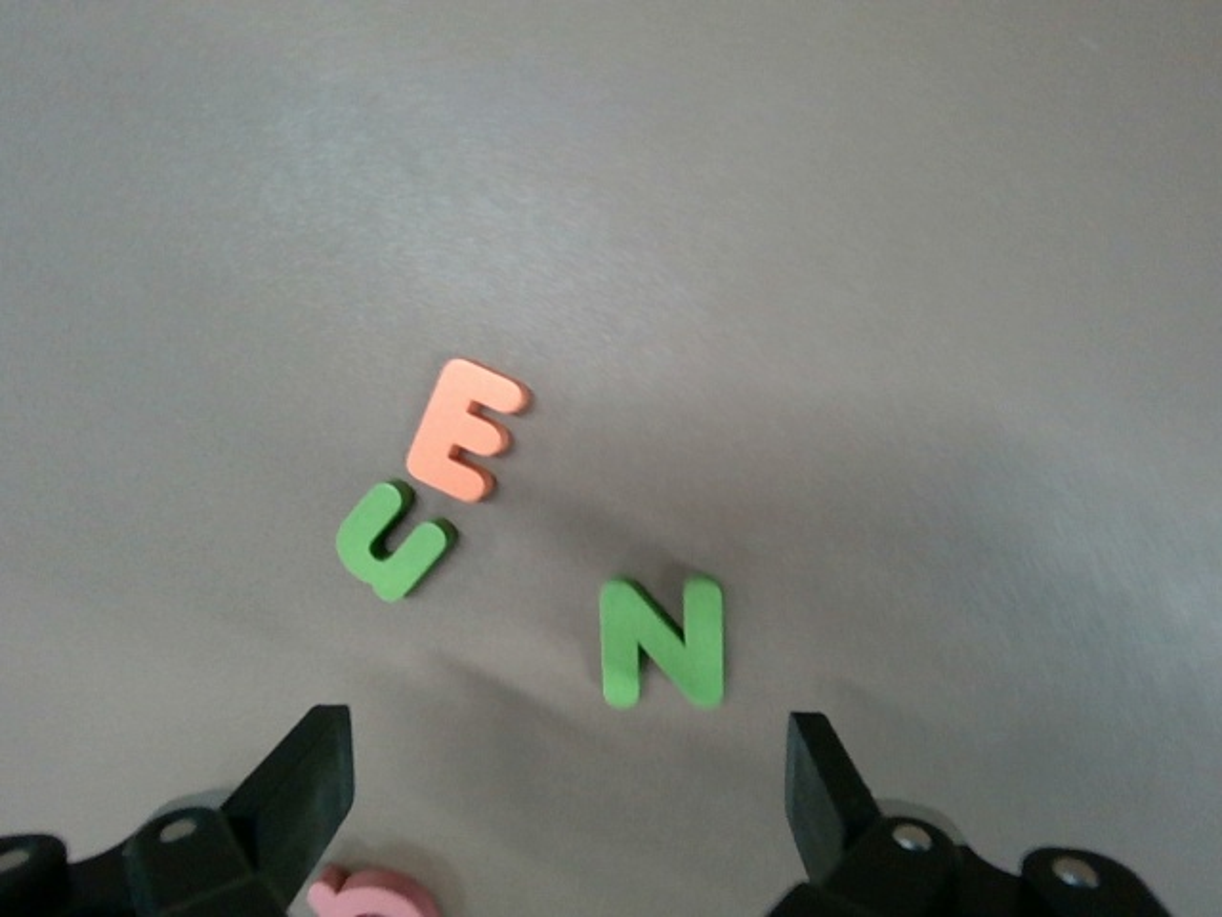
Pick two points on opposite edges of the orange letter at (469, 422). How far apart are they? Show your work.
True span ≈ 3.1 cm
Edges: (442, 490), (490, 371)
Apparent span = √((490 - 442)² + (490 - 371)²) = 128 px
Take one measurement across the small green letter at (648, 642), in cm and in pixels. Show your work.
True span ≈ 2.9 cm
Edges: (602, 644), (723, 641)
Apparent span = √((723 - 602)² + (644 - 641)²) = 121 px
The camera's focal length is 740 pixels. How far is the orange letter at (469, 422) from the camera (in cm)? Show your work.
Distance from the camera = focal length × true span / apparent span = 740 × 3.1 / 128 = 17.9 cm
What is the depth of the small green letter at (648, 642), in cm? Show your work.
Distance from the camera = focal length × true span / apparent span = 740 × 2.9 / 121 = 17.7 cm
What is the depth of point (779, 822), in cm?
18.9
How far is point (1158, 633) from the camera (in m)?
0.175
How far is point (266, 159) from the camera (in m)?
0.179
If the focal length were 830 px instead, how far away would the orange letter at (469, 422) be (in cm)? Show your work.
Distance from the camera = focal length × true span / apparent span = 830 × 3.1 / 128 = 20.1 cm
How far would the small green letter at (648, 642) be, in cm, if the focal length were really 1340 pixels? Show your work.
Distance from the camera = focal length × true span / apparent span = 1340 × 2.9 / 121 = 32.1 cm
